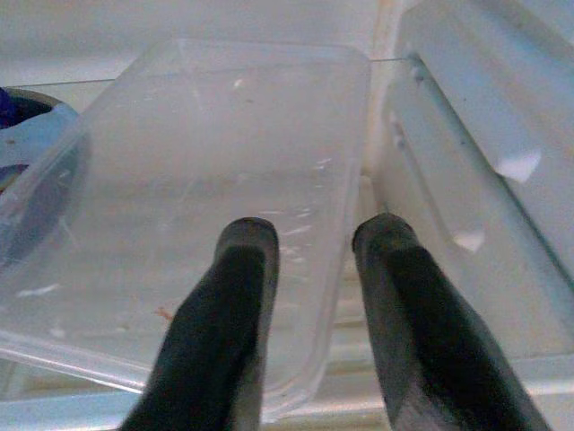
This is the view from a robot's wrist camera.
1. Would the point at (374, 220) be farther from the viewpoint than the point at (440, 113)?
nope
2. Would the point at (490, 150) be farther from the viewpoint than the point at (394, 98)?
nope
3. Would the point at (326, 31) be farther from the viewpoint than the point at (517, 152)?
yep
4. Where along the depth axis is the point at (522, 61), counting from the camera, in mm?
157
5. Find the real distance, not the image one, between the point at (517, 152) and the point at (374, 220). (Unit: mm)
107
